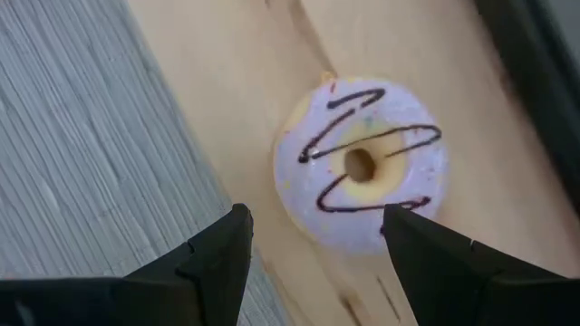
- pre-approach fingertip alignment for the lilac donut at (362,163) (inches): 1 right / 0 up
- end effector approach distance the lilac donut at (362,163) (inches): 2
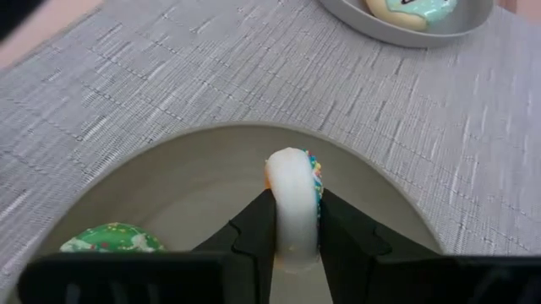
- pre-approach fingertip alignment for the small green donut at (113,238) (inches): 3 left / 1 down
